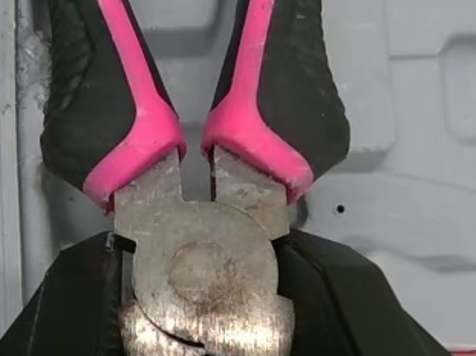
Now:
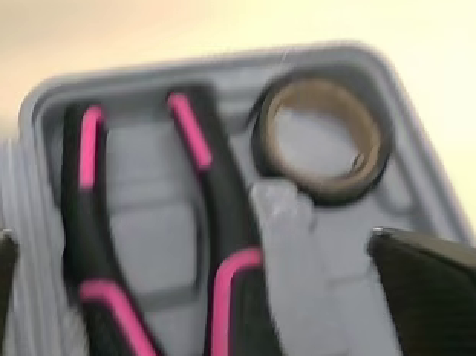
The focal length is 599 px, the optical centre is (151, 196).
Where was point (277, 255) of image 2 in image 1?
[333, 3]
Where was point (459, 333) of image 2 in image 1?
on the gripper
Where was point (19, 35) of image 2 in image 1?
out of view
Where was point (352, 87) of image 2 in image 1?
out of view
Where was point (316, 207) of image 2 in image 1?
out of view
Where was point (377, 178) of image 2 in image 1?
out of view
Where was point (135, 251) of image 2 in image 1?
out of view
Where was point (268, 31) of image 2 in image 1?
out of view
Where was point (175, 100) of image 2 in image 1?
out of view
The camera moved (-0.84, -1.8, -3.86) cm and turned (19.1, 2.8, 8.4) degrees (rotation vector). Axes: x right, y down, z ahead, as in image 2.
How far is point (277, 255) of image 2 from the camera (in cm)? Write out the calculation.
In image 1: (333, 3)
Lens distortion: small
Corrected for the turn = (333, 3) rotated by (-19.1, -2.8, -8.4) degrees = (279, 189)
Shift in y = 189 − 255 = -66 px
Pixels from centre = 189 − 196 = -7 px
Depth = (focal length × move down − pixels from centre × move ahead) / shift = (599 × (-1.8) − (-7) × (-3.86)) / (-66) = (-1078.2 − 27.02) / (-66) = -1105.22 / (-66) = 16.7 cm
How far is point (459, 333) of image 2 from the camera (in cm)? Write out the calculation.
In image 1: it moves with the camera, so can't triangulate
Depth by eye ≈ 7.4 cm
